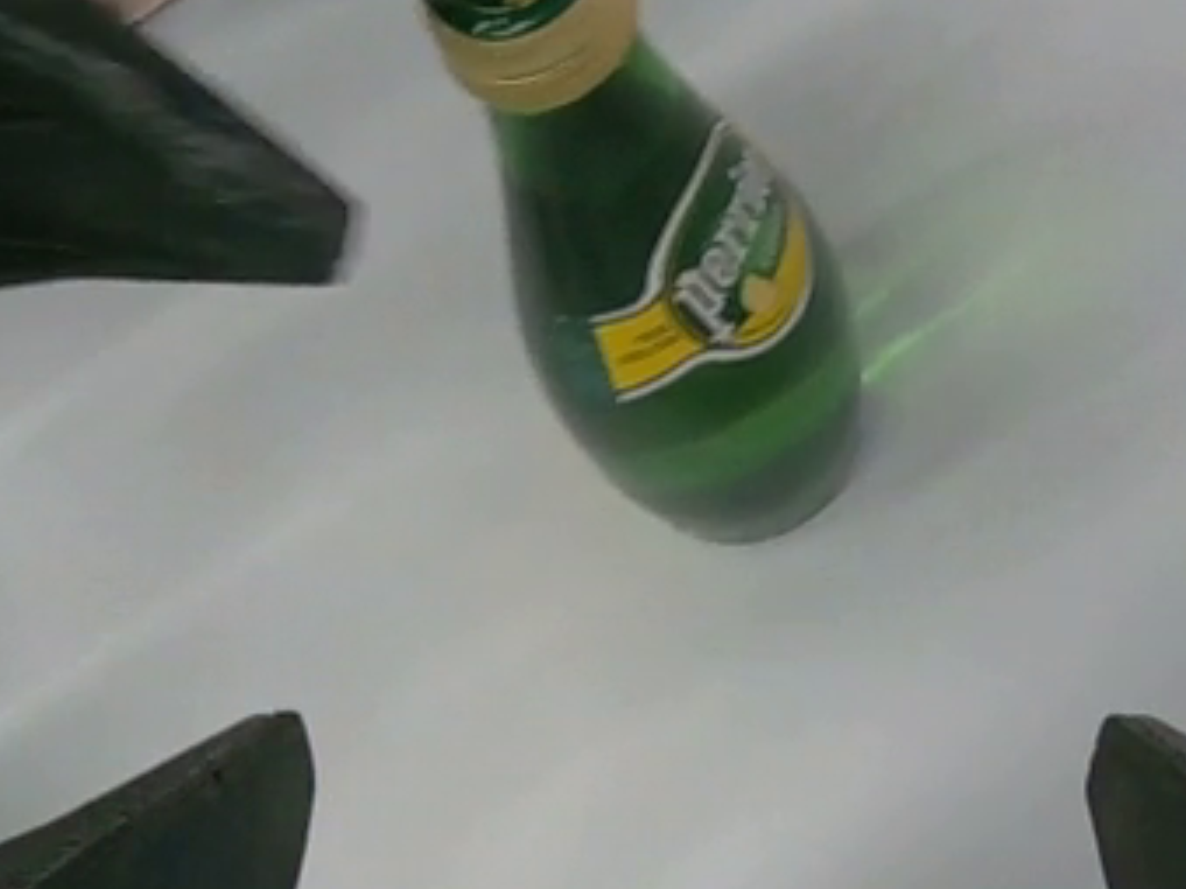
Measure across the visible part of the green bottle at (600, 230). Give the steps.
True size ~ 4.7 cm
Opposite edges: (515, 284), (747, 140)
Size in pixels = sqrt((747 - 515)**2 + (284 - 140)**2) = 273 px
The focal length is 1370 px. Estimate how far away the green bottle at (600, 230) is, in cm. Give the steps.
Depth = focal length * true size / size in pixels = 1370 * 4.7 / 273 = 23.6 cm
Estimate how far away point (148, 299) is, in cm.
40.6
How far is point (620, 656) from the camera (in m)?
0.35
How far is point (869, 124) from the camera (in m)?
0.37
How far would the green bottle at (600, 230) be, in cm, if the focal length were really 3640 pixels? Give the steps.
Depth = focal length * true size / size in pixels = 3640 * 4.7 / 273 = 62.7 cm
